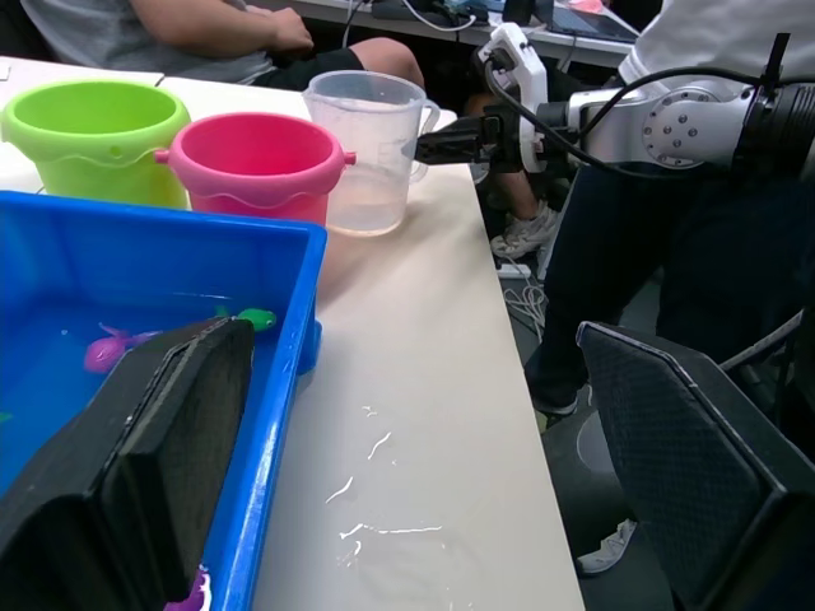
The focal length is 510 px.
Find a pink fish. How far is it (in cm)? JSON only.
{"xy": [106, 350], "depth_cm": 27.8}
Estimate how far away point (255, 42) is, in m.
0.917
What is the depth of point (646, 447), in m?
0.076
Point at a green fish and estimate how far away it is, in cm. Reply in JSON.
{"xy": [264, 321], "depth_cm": 30.5}
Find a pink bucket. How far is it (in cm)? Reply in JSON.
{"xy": [250, 164], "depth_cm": 38.3}
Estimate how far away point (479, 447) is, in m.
0.281
